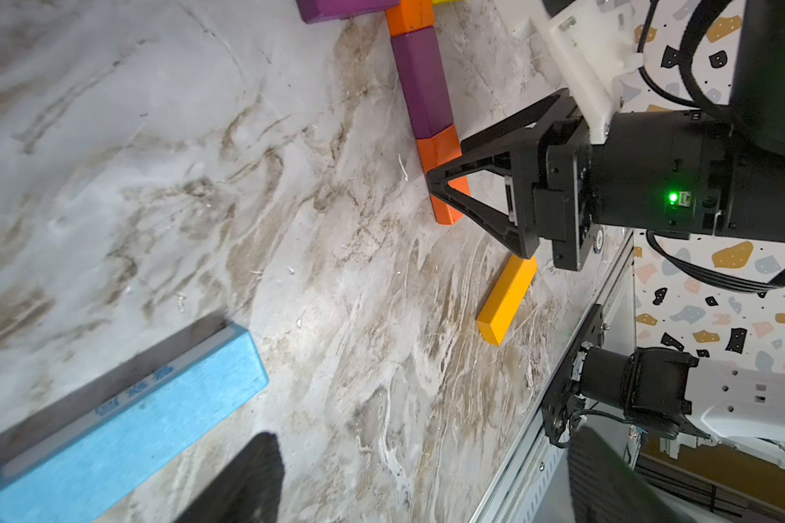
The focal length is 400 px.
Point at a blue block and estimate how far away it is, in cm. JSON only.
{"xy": [68, 479], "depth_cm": 13.0}
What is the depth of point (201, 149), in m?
0.166
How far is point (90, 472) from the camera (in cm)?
13.4
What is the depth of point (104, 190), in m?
0.143
